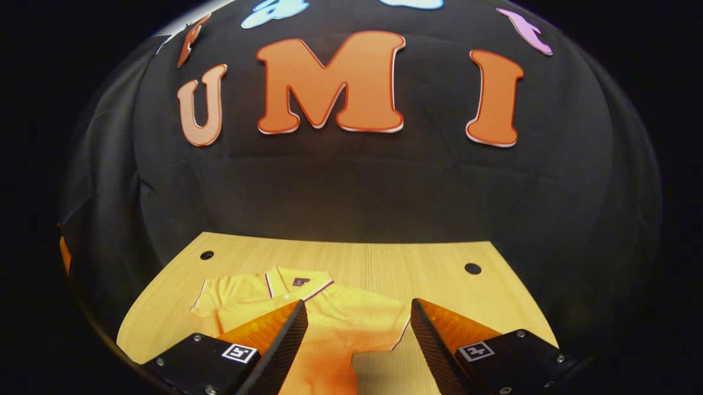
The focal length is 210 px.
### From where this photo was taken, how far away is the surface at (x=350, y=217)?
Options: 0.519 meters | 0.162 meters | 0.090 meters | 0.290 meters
0.519 meters

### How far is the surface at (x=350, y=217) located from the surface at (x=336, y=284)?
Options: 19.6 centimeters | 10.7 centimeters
19.6 centimeters

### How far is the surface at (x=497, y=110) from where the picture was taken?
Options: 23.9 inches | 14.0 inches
14.0 inches

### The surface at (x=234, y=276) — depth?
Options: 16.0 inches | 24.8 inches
16.0 inches

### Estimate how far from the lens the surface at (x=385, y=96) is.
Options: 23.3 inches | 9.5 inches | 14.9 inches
14.9 inches

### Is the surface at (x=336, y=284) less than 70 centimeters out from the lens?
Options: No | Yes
Yes

